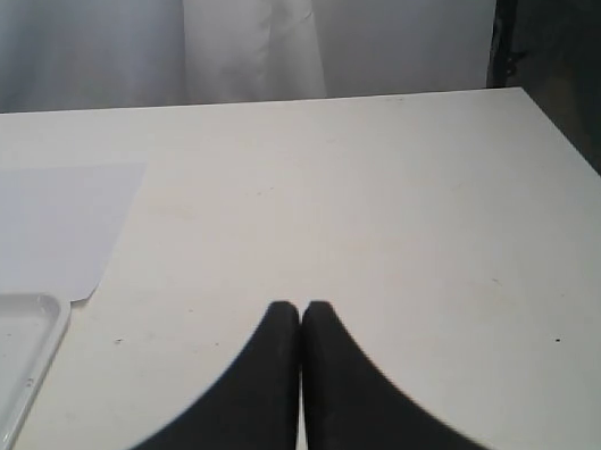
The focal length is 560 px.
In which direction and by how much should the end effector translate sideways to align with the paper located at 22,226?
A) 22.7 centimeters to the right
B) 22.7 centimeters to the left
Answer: B)
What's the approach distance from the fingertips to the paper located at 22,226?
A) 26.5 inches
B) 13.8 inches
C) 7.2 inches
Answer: B)
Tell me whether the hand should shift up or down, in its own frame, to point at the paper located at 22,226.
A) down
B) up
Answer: A)
